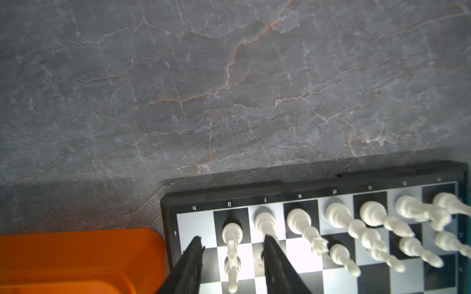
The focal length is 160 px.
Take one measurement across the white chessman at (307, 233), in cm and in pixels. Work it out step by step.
True size ≈ 3.8 cm
Opposite edges: (291, 210), (321, 253)
Size in the image = √((321 - 291)² + (253 - 210)²) = 52 px
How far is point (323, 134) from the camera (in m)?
0.160
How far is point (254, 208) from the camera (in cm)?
14.6
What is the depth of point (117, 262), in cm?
12.0
